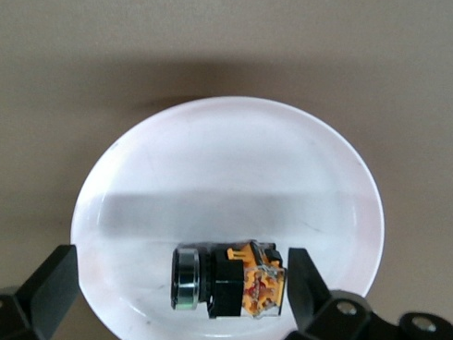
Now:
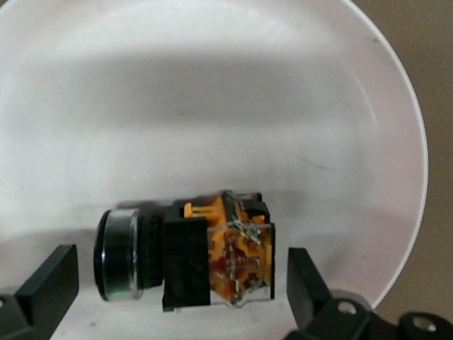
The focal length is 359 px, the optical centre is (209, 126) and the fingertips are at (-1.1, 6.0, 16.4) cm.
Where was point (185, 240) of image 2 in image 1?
[231, 275]
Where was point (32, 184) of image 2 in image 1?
[123, 226]
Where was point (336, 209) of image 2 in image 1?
[323, 257]
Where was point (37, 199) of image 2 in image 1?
[125, 235]
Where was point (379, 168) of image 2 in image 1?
[353, 234]
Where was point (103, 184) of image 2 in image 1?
[170, 229]
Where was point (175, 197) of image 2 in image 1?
[218, 241]
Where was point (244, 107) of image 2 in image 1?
[270, 188]
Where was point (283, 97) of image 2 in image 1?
[295, 183]
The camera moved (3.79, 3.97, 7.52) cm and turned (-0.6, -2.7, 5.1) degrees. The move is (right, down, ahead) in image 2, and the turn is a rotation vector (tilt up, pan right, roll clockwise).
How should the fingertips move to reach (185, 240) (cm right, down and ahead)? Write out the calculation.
Match in image 1: (231, 275)
Lens distortion: small
Without the rotation = (231, 275) rotated by (0.6, 2.7, -5.1) degrees = (261, 268)
Shift in x = 261 - 185 = 76 px
Pixels from centre = 261 - 209 = 52 px
Depth = (focal length * move right - pixels from centre * move ahead) / shift = (359 * 3.79 - 52 * 7.52) / 76 = (1360.61 - 391.04) / 76 = 969.57 / 76 = 12.8 cm
Right of the camera = (x - centre x) * depth / focal length = (185 - 209) * 12.8 / 359 = -0.9 cm
Down from the camera = (y - centre y) * depth / focal length = (240 - 126) * 12.8 / 359 = 4.1 cm
Offset = (right, down, depth) - fingertips = (-0.9, 4.1, 12.8) - (-1.1, 6.0, 16.4) = (0.2, -1.9, -3.6) cm
Would the fingertips close on that exact spot? no
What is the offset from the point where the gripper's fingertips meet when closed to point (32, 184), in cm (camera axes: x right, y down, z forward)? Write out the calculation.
Match in image 1: (123, 226)
Lens distortion: small
Without the rotation = (123, 226) rotated by (0.6, 2.7, -5.1) degrees = (150, 227)
Shift in x = 150 - 32 = 118 px
Pixels from centre = 150 - 209 = -59 px
Depth = (focal length * move right - pixels from centre * move ahead) / shift = (359 * 3.79 - (-59) * 7.52) / 118 = (1360.61 - (-443.68)) / 118 = 1804.29 / 118 = 15.3 cm
Right of the camera = (x - centre x) * depth / focal length = (32 - 209) * 15.3 / 359 = -7.5 cm
Down from the camera = (y - centre y) * depth / focal length = (184 - 126) * 15.3 / 359 = 2.5 cm
Offset = (right, down, depth) - fingertips = (-7.5, 2.5, 15.3) - (-1.1, 6.0, 16.4) = (-6.4, -3.5, -1.1) cm
Would the fingertips close on that exact spot? no
